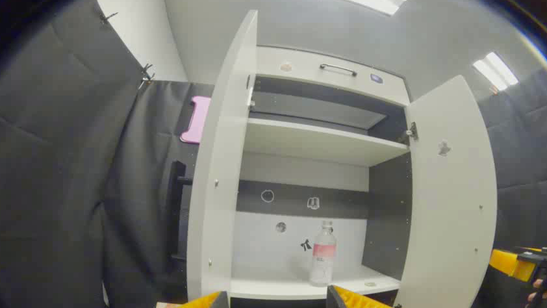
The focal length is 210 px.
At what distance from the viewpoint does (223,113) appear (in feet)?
0.690

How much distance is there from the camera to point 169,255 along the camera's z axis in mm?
748

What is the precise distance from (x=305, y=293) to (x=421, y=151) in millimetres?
540

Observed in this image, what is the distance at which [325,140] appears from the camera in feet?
1.900

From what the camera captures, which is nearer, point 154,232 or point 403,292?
point 403,292

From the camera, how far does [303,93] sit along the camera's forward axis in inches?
25.35

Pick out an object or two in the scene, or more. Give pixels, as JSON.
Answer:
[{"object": "pale ceiling", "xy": [323, 21]}]

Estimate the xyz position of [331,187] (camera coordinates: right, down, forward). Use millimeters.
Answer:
(210, 132, 719)

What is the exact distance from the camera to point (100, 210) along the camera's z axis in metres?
0.727

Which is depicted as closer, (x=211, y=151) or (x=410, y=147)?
(x=211, y=151)

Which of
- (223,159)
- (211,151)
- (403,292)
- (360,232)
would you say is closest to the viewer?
(211,151)

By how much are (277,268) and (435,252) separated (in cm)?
51.4

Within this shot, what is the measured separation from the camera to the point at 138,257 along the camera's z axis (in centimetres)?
71.4

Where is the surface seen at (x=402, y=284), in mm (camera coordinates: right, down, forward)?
(372, 390, 387)

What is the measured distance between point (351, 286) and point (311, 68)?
73.6 cm

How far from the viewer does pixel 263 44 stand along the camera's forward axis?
624 mm

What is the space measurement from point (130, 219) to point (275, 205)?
2.303ft

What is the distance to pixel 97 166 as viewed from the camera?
2.381 ft
